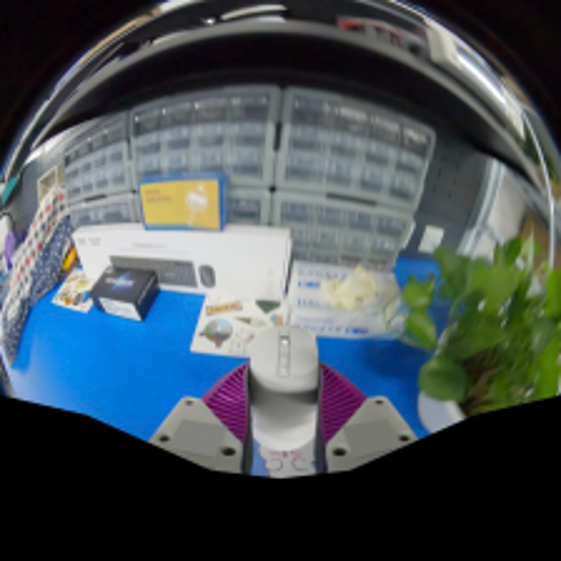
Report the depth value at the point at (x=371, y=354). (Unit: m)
0.346 m
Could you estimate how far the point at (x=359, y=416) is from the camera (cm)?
8.2 cm
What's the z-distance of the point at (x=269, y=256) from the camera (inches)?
14.2 in
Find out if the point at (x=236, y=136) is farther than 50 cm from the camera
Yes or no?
no
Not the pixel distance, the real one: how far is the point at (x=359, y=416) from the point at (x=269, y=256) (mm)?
302 mm
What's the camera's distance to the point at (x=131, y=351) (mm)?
297 mm
